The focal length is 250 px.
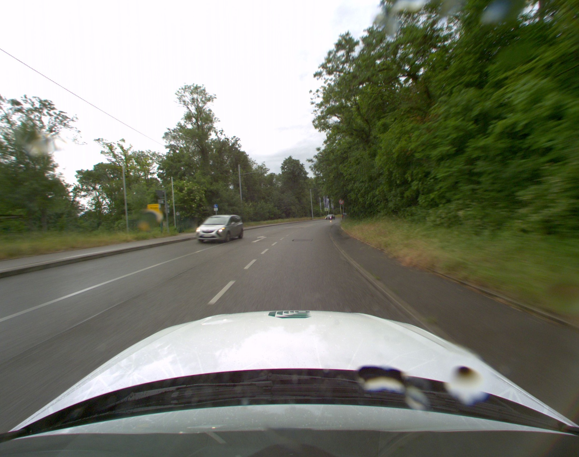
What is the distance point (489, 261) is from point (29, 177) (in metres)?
22.9

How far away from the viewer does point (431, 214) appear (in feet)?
29.9

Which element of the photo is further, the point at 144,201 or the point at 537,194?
the point at 144,201

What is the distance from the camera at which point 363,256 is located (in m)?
8.55

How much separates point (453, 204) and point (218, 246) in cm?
1006

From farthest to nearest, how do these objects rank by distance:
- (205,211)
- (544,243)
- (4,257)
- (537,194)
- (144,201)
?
(144,201) → (205,211) → (4,257) → (537,194) → (544,243)

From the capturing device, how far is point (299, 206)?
2883 inches

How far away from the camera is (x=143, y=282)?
5921 mm

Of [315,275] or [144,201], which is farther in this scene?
[144,201]

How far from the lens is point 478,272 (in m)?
4.35

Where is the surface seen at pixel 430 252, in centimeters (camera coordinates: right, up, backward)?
(323, -54, -590)

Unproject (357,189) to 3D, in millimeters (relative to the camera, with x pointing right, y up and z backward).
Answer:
(5043, 2876, -18709)

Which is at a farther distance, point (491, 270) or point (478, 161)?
point (478, 161)

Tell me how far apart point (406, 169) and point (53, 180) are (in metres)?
21.8

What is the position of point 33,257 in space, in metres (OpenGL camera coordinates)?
(-9.89, -1.09, -9.70)

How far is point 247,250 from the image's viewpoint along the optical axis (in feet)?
37.0

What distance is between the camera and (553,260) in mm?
3813

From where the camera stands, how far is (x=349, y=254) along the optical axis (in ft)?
30.4

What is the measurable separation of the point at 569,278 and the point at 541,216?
2.48m

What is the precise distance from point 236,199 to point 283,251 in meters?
28.2

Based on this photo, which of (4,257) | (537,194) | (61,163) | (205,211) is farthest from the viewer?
(205,211)

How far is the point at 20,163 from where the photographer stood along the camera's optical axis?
45.6ft

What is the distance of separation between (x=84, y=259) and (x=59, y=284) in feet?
11.6
